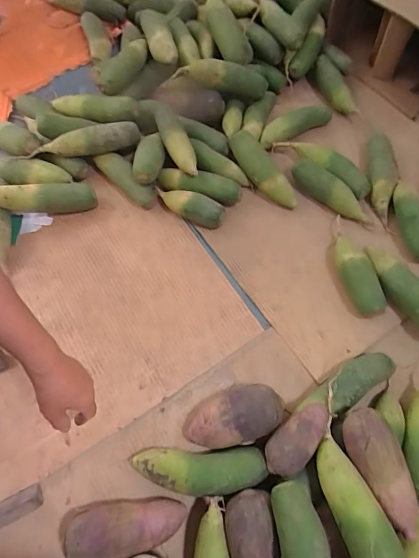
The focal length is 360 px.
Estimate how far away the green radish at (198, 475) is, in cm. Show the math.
Edges: (135, 470), (267, 469)
Real size ≈ 19.6 cm
Size in pixels = √((267 - 135)² + (470 - 469)²) = 132 px
Depth = focal length · real size / size in pixels = 360 · 19.6 / 132 = 53.5 cm
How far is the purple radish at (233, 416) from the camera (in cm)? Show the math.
Edges: (187, 440), (279, 395)
Real size ≈ 15.9 cm
Size in pixels = √((279 - 187)² + (440 - 395)²) = 102 px
Depth = focal length · real size / size in pixels = 360 · 15.9 / 102 = 56.1 cm
